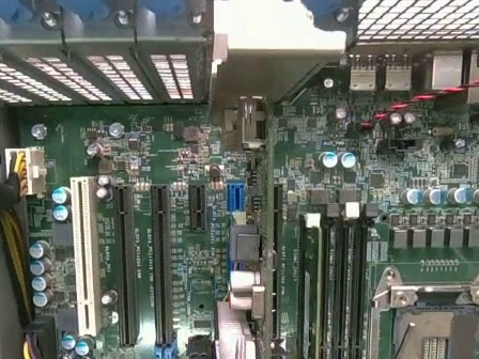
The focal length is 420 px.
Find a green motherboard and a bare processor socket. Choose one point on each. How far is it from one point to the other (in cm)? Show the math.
Green motherboard: pixel (190, 150), depth ≈ 22.9 cm
Bare processor socket: pixel (432, 341), depth ≈ 24.4 cm
Difference across the image ≈ 17.7 cm
Depth difference = 24.4 - 22.9 = 1.5 cm
Total distance = √(difference across the image² + depth difference²) = √(17.7² + 1.5²) = 17.8 cm
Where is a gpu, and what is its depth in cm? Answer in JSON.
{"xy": [258, 128], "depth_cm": 12.3}
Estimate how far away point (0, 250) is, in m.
0.22
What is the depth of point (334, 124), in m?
0.23
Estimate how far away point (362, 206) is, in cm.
21.9
